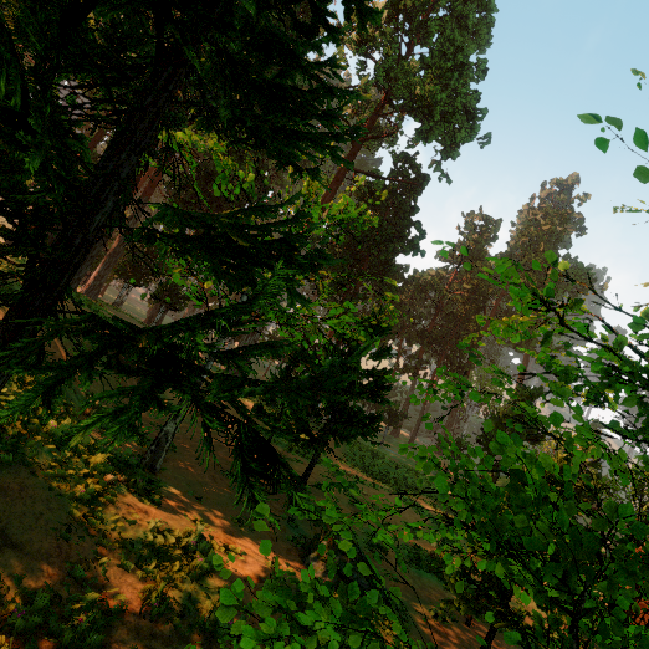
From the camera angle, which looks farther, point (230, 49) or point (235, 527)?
point (230, 49)

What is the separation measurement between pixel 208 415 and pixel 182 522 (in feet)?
26.5

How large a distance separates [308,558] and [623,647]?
36.9 feet

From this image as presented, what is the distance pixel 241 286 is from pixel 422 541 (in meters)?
19.1

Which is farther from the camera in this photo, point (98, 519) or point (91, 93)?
point (91, 93)

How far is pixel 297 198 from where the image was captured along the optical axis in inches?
249

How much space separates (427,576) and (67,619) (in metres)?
13.5

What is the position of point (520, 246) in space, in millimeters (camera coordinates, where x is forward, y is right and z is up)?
(60309, 30618, 12203)

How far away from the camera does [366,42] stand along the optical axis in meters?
32.9

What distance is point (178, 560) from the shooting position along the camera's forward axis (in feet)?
29.2

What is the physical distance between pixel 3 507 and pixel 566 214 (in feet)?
234

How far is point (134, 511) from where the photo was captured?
9.69 metres

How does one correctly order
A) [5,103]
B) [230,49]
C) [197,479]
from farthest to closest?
[230,49]
[197,479]
[5,103]

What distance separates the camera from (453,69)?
3407 cm

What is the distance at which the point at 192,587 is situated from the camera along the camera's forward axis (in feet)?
27.3

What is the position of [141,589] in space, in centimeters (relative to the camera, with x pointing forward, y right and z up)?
(771, -337, -489)

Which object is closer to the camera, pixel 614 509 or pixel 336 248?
pixel 614 509

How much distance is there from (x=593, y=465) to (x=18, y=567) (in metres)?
33.3

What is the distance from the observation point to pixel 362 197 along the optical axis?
43.0 metres

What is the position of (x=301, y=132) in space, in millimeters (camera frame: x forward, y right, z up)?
(6694, -380, 3294)

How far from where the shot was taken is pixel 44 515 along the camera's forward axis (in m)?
8.21

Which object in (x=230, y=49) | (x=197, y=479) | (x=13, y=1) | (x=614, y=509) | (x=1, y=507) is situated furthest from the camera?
(x=230, y=49)

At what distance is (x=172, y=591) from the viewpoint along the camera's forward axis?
26.6ft
